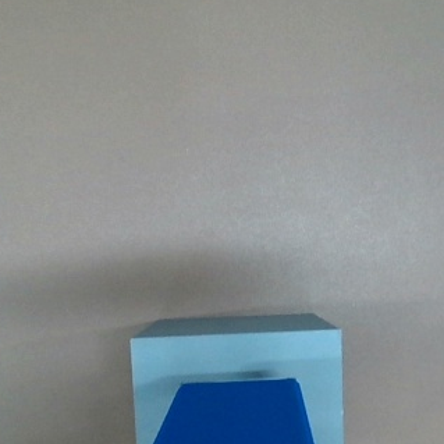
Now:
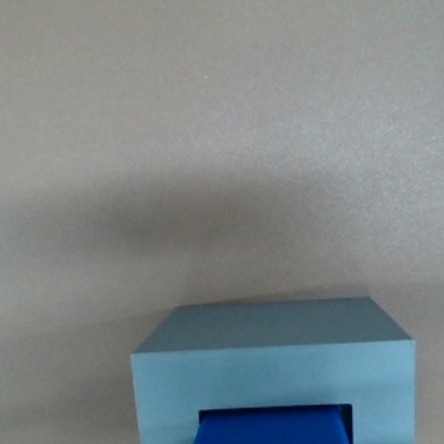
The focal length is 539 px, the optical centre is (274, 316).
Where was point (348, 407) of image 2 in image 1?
[297, 382]
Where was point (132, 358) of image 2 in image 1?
[130, 343]
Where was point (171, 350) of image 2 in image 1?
[160, 337]
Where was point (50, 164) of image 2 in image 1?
[61, 208]
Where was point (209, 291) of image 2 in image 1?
[183, 314]
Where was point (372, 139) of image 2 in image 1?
[314, 200]
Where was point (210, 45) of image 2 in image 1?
[193, 126]
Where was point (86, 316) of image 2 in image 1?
[80, 332]
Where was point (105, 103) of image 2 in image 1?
[109, 164]
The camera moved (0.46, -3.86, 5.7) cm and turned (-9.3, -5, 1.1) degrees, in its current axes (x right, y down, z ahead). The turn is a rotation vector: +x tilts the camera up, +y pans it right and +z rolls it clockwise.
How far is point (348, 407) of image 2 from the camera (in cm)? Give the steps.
In image 1: (297, 382)
Lens distortion: small
With the camera's turn undone = (297, 382) rotated by (9.3, 5, -1.1) degrees = (345, 293)
Parallax in y = 293 - 407 = -114 px
Pixels from centre = 293 - 316 = -23 px
Depth = (focal length * move down - pixels from centre * move ahead) / parallax = (539 * (-3.86) - (-23) * 5.7) / (-114) = (-2080.54 - (-131.1)) / (-114) = -1949.44 / (-114) = 17.1 cm
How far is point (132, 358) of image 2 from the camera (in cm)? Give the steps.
In image 1: (130, 343)
Lens distortion: small
With the camera's turn undone = (130, 343) rotated by (9.3, 5, -1.1) degrees = (179, 258)
Parallax in y = 258 - 358 = -100 px
Pixels from centre = 258 - 316 = -58 px
Depth = (focal length * move down - pixels from centre * move ahead) / parallax = (539 * (-3.86) - (-58) * 5.7) / (-100) = (-2080.54 - (-330.6)) / (-100) = -1749.94 / (-100) = 17.5 cm
